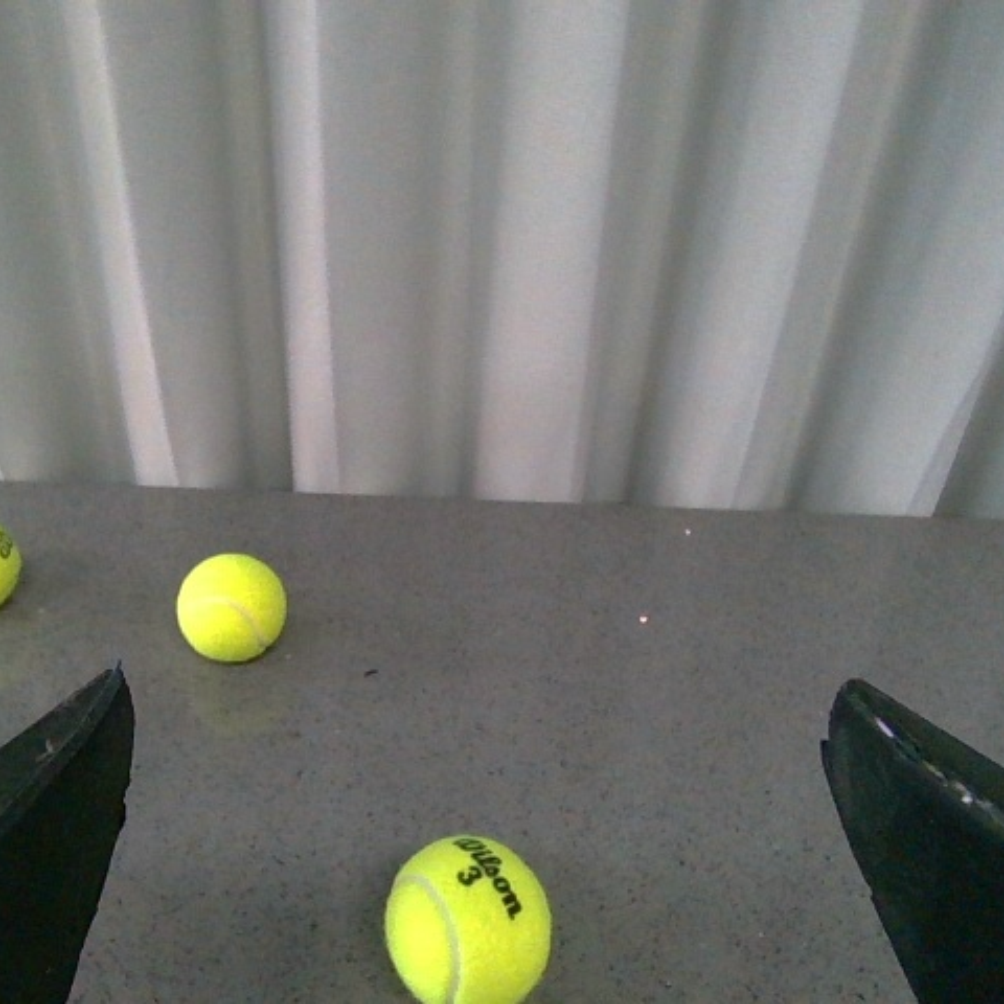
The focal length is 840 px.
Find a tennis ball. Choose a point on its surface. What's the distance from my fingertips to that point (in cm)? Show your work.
Where the fingertips would meet: pixel (464, 699), depth ≈ 10.0 cm
Tennis ball: pixel (469, 915), depth ≈ 31.4 cm
Forward = object depth - fingertip depth = 31.4 - 10.0 = 21.4 cm
Right of the fingertips ≈ 1.9 cm
Down from the fingertips ≈ 13.0 cm
Straight-line distance = √(forward² + right² + down²) = √(21.4² + 1.9² + 13.0²) = 25.1 cm
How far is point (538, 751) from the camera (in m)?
0.466
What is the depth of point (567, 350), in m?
0.646
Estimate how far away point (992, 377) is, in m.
0.667
